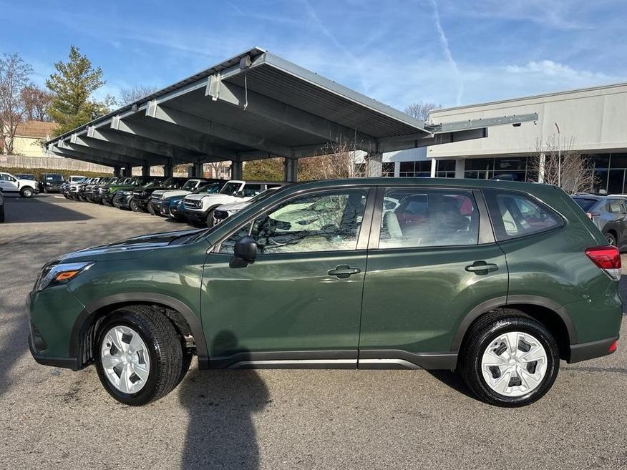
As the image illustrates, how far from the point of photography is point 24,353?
14.8 ft

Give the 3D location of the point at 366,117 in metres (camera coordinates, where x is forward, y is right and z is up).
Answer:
(16.47, 1.86, 4.15)

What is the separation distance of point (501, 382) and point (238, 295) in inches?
82.5

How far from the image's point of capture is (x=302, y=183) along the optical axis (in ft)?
12.4

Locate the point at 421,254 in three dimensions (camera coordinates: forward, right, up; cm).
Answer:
(347, 81, -14)

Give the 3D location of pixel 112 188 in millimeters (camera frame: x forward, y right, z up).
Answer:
(26543, -11357, 2634)

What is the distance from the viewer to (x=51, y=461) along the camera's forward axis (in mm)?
2854

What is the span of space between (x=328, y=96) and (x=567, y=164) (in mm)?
14746

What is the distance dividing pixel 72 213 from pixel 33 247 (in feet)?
36.9

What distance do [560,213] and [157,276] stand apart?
3.15 meters

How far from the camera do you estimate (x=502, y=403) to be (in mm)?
3523

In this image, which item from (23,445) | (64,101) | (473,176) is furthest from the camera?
(64,101)

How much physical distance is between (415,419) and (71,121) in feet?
191

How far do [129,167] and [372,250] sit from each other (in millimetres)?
48123

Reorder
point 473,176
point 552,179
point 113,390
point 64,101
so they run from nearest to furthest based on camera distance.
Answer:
point 113,390 < point 552,179 < point 473,176 < point 64,101

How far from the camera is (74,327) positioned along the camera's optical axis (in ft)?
11.3

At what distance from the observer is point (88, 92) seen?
55.1 meters

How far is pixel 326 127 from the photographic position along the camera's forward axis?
1872cm

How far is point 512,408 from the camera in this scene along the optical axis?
356 cm

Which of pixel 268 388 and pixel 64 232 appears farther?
pixel 64 232

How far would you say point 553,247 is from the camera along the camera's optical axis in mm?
3538

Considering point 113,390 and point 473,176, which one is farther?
point 473,176

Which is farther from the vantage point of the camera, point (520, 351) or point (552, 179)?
point (552, 179)
